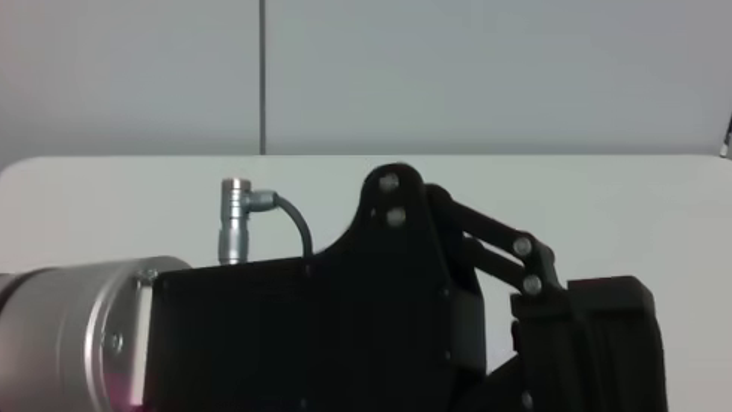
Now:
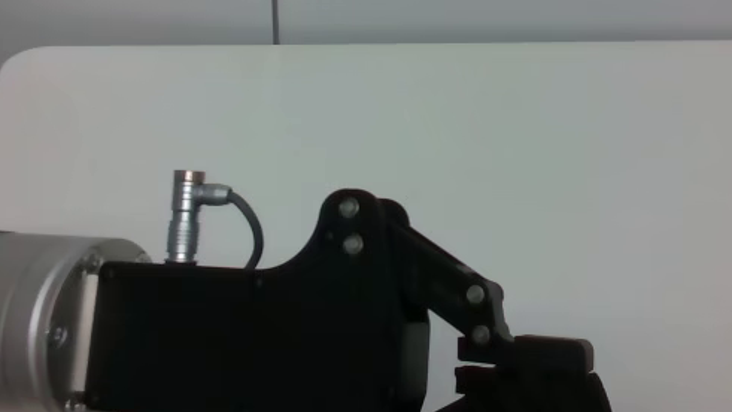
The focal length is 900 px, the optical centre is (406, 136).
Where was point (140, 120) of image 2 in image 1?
[134, 223]
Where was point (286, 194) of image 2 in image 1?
hidden
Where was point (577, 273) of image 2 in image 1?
hidden
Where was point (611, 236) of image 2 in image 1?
hidden
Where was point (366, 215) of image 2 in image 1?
moved
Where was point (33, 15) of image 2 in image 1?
[31, 127]
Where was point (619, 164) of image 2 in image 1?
[589, 265]
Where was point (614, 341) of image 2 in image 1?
out of view
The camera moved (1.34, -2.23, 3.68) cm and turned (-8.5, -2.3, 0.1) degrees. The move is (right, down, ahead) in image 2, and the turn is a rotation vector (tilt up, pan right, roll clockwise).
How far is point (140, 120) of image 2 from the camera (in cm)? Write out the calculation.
Same point in image 1: (134, 223)
Lens distortion: small
With the camera's turn undone = (134, 223) rotated by (8.5, 2.3, -0.1) degrees = (174, 89)
Disparity in x = 174 - 140 = 34 px
Pixels from centre = 174 - 406 = -232 px
Depth = (focal length * move right - pixels from centre * move ahead) / disparity = (900 * 1.34 - (-232) * 3.68) / 34 = (1206 - (-853.76)) / 34 = 2059.76 / 34 = 60.6 cm
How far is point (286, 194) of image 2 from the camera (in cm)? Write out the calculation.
Same point in image 1: hidden, so can't triangulate
Depth by eye: about 55.0 cm
